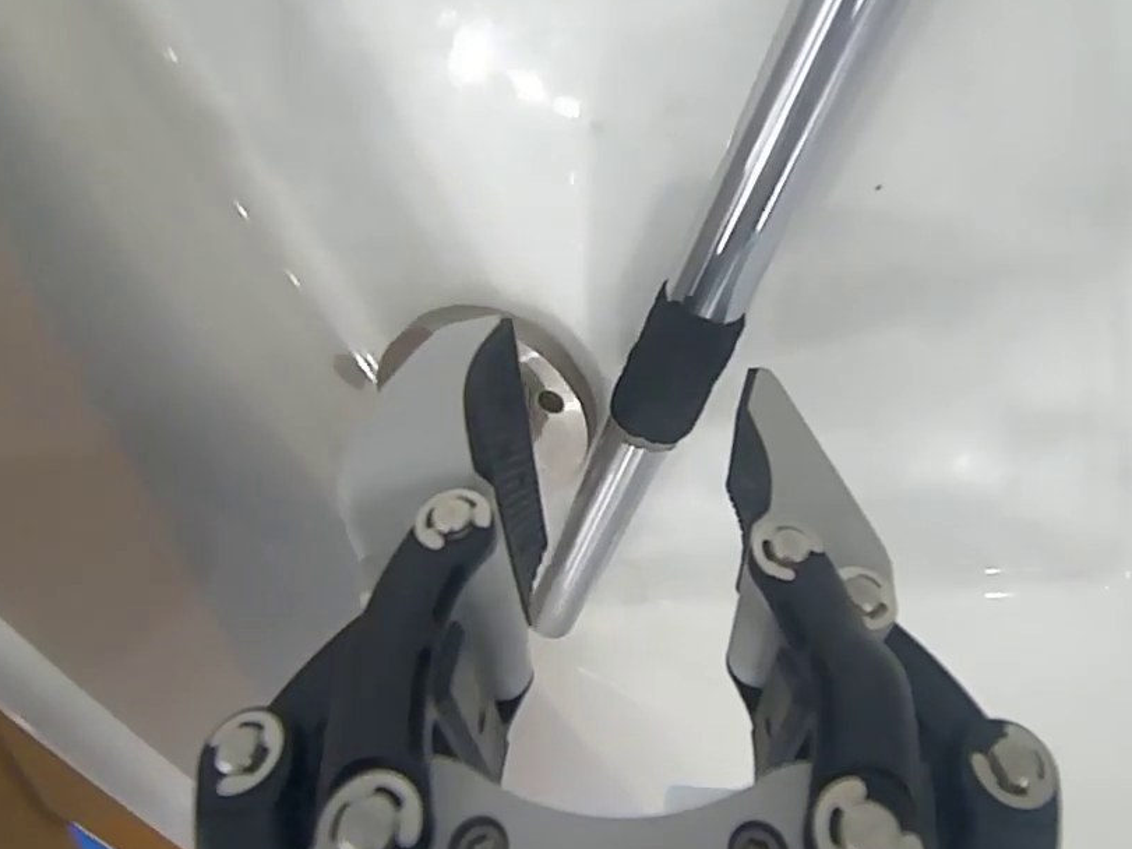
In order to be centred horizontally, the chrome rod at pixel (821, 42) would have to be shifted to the left.
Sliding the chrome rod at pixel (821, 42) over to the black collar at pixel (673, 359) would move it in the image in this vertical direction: down.
